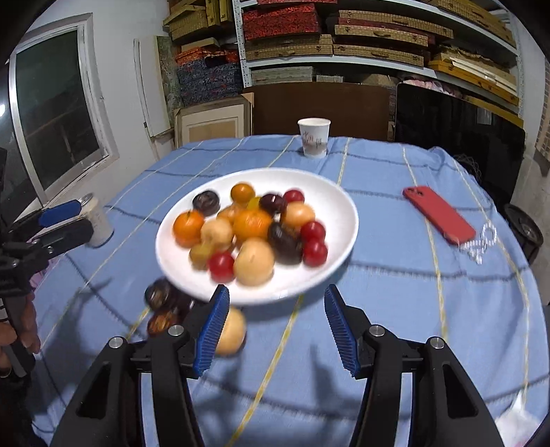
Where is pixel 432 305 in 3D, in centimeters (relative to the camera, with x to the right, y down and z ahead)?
(16.7, 8.4, 17.0)

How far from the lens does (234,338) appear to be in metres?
0.154

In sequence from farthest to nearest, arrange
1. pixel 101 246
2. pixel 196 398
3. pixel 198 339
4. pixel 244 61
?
pixel 244 61 → pixel 101 246 → pixel 196 398 → pixel 198 339

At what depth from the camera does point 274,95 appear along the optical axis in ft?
3.803

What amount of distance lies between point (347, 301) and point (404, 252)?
0.353 ft

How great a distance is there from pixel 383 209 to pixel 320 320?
20.7cm

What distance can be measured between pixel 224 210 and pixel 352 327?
0.226 meters

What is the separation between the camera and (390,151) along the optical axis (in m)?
0.483

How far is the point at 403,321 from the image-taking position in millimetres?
167

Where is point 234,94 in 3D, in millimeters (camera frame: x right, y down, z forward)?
(-281, -909, 1301)

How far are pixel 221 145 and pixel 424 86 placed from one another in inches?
45.82

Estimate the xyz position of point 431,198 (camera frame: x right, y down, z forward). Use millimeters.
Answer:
(271, -47, 302)

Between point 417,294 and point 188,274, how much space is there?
0.842 ft

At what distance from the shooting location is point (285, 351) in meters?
0.165

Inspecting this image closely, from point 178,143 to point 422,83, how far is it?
1706 mm

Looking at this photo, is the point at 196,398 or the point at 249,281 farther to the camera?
the point at 249,281

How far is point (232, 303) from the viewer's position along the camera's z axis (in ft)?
0.556

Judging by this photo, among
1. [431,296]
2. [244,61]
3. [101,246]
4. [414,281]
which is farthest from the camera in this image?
[244,61]

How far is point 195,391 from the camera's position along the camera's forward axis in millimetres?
136

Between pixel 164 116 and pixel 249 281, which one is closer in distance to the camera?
pixel 249 281

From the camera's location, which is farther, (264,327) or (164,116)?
(164,116)

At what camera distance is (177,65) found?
1238 mm

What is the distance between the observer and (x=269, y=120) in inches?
49.04
